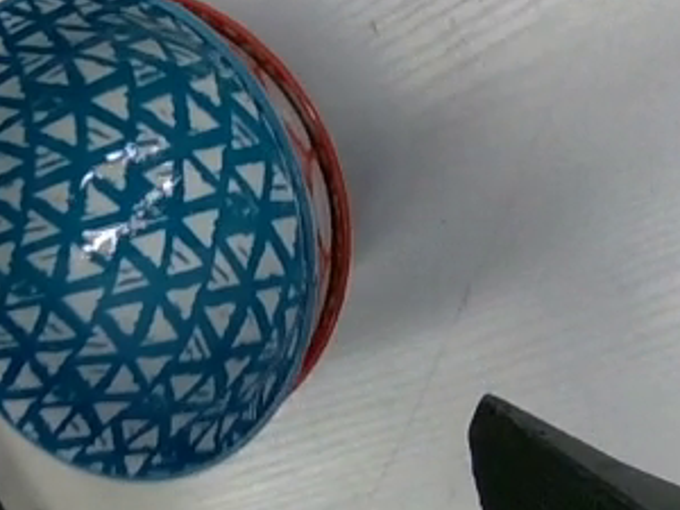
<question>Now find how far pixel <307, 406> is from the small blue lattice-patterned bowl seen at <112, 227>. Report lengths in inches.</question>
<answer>3.2 inches</answer>
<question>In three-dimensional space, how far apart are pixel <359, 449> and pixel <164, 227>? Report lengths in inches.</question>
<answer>3.5 inches</answer>
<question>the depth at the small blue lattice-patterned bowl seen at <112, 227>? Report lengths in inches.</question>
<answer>9.4 inches</answer>
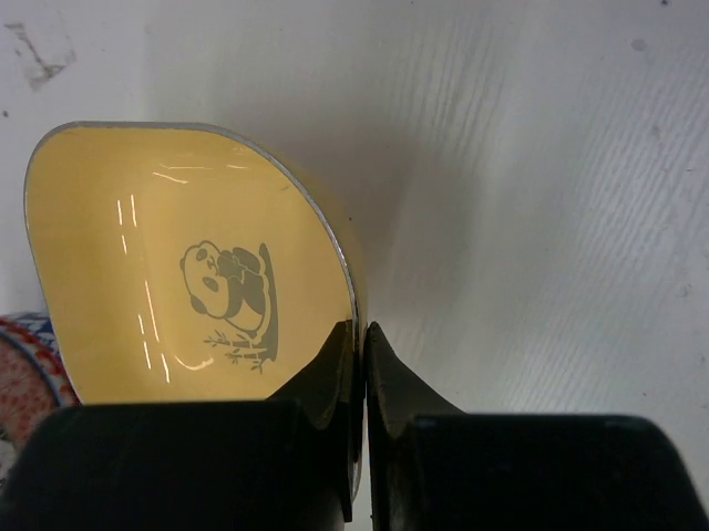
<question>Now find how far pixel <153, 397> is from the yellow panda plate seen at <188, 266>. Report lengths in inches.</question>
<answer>2.7 inches</answer>
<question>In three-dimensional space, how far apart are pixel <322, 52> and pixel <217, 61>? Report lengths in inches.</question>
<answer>2.2 inches</answer>
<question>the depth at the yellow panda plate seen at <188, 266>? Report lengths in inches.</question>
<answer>7.0 inches</answer>
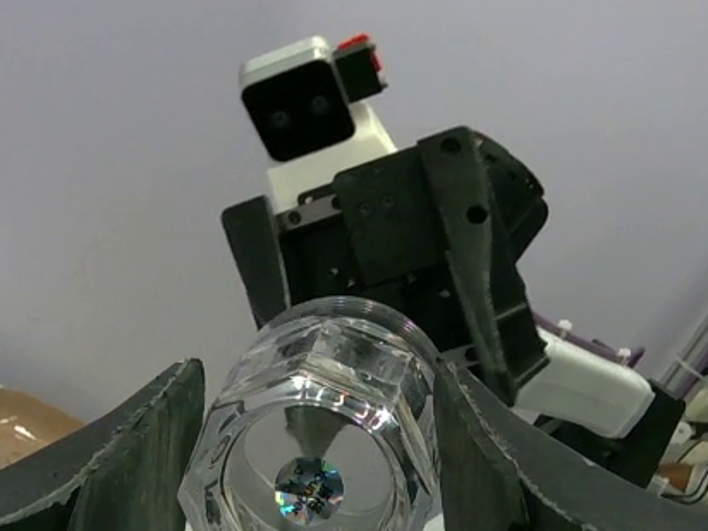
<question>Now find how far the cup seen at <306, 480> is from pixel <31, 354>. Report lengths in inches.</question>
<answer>31.0 inches</answer>
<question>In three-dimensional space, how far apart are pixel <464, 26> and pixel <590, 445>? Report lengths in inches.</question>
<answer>18.0 inches</answer>
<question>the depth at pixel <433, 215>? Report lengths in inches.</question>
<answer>10.4 inches</answer>
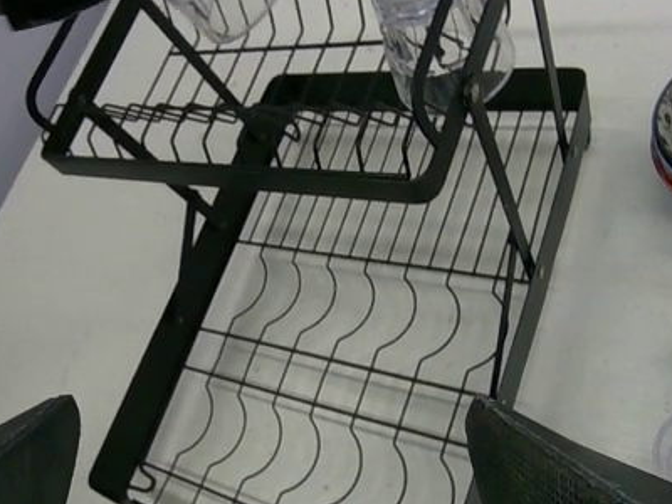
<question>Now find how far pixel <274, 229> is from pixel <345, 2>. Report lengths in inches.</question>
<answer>11.0 inches</answer>
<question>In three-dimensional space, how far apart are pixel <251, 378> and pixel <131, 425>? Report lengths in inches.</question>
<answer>4.2 inches</answer>
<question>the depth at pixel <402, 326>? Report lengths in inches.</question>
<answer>20.4 inches</answer>
